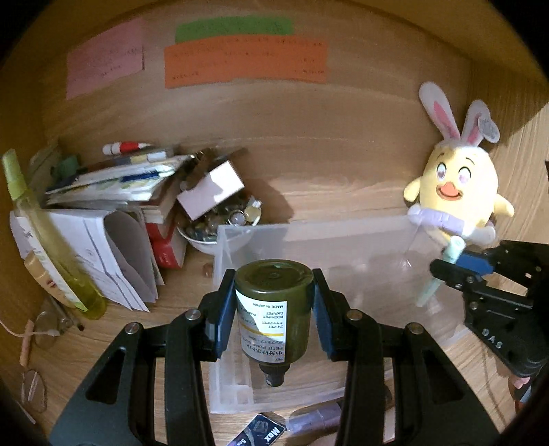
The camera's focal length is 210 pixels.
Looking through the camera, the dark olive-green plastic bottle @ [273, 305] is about 4in away.
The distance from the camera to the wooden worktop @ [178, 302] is 8in.
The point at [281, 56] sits 8in from the camera.
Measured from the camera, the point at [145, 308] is 7in away.
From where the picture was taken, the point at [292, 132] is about 11in away.
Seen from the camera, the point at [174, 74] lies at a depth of 8in.
